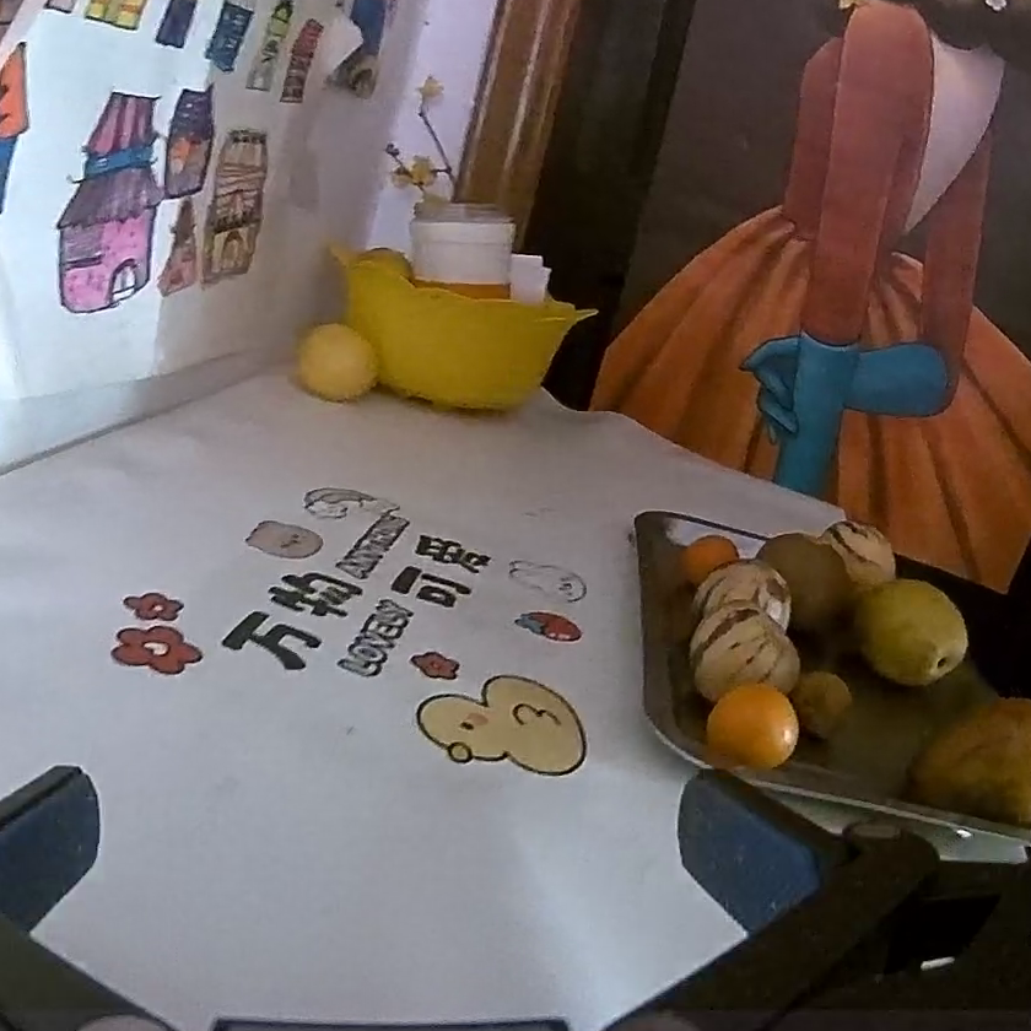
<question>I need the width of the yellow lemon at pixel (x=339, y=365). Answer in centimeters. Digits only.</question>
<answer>5.8</answer>
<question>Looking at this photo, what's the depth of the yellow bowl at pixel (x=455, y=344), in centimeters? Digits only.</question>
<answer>66.8</answer>
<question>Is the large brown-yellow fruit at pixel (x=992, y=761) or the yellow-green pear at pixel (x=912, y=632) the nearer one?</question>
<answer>large brown-yellow fruit</answer>
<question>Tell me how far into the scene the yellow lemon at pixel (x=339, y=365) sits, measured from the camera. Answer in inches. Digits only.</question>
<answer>25.7</answer>
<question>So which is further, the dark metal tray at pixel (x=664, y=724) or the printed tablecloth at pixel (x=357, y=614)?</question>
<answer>printed tablecloth</answer>
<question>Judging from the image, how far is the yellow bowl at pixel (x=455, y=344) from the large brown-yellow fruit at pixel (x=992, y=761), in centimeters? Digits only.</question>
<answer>48.3</answer>
